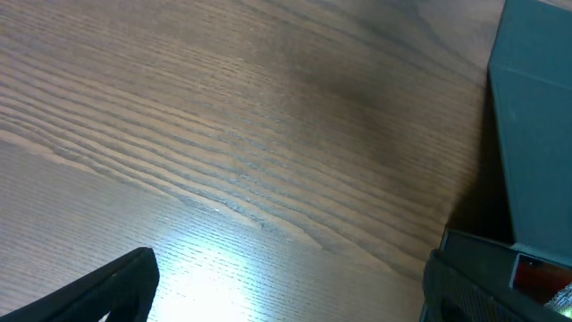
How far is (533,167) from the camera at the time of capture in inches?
9.08

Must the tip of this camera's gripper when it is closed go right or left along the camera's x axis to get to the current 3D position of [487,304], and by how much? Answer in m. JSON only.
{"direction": "right", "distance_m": 0.046}

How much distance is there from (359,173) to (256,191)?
0.324 ft

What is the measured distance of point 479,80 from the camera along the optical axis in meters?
0.283

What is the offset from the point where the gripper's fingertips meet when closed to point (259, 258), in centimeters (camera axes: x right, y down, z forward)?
(-2.5, 5.5, 17.3)

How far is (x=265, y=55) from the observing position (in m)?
0.276

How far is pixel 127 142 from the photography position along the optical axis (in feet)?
0.877

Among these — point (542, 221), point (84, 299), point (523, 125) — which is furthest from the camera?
point (523, 125)

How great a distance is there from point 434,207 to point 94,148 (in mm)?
324

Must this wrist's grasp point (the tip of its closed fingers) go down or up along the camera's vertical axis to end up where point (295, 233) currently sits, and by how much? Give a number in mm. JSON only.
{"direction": "down", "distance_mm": 32}

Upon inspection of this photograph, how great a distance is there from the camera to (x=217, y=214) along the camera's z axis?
10.55 inches

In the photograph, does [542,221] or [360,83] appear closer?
[542,221]

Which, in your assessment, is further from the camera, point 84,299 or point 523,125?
point 523,125

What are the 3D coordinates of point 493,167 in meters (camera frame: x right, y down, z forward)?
(0.200, 0.006, 0.280)

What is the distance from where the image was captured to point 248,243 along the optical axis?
0.879ft

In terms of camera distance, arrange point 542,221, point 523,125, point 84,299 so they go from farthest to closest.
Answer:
point 523,125
point 542,221
point 84,299

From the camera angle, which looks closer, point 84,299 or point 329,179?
point 84,299

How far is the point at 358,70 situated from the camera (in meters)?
0.279

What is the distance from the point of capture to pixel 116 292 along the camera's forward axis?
0.075 m

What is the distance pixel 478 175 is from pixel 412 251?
0.098 meters

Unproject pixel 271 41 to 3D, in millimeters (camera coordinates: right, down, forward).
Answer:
(-16, -115, 277)

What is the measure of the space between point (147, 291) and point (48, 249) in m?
0.246

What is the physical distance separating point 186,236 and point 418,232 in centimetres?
21.8

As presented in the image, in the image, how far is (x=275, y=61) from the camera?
0.276 meters

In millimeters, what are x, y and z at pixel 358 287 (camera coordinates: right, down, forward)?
(66, 118, 270)

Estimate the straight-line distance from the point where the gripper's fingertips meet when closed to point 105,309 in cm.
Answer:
5.0

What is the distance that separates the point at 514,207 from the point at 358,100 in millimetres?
150
